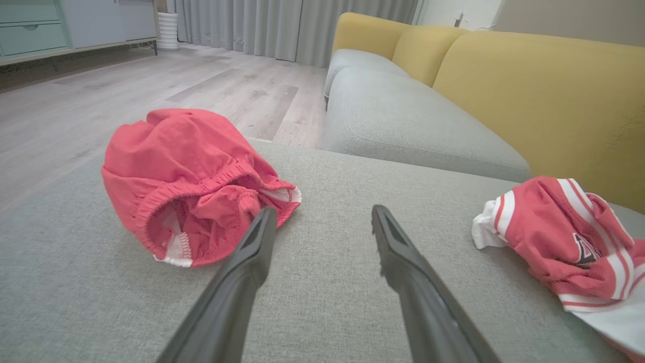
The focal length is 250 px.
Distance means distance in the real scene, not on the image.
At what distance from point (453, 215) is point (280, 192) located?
21.7 centimetres

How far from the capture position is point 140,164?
187mm

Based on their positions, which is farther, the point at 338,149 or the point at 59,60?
the point at 59,60

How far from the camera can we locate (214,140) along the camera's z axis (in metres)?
0.228

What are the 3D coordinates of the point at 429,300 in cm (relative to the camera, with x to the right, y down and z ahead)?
(2.8, 2.8, 6.4)

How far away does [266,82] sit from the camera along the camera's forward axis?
2225mm

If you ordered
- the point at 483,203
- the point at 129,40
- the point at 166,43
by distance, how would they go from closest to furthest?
the point at 483,203 < the point at 129,40 < the point at 166,43

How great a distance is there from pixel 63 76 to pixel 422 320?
244.6cm

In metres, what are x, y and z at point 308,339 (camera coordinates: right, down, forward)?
(-0.010, 0.103, 0.171)

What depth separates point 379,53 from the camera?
2.542 m

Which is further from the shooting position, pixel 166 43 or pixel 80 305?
pixel 166 43

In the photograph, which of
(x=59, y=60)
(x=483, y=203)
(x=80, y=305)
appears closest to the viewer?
(x=80, y=305)

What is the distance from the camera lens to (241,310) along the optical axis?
0.220 ft

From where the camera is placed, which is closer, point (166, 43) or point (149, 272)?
point (149, 272)

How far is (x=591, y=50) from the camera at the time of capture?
62.2 centimetres

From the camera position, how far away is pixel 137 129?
21.0 cm

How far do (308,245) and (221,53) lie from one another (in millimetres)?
3566

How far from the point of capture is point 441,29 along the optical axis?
158.7 centimetres

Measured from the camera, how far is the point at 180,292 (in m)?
0.183

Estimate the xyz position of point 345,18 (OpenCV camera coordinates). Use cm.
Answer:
(22.9, -176.6, 246.4)

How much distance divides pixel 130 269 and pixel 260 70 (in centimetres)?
282.3

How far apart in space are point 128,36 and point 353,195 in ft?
8.946

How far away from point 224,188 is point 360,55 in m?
2.269
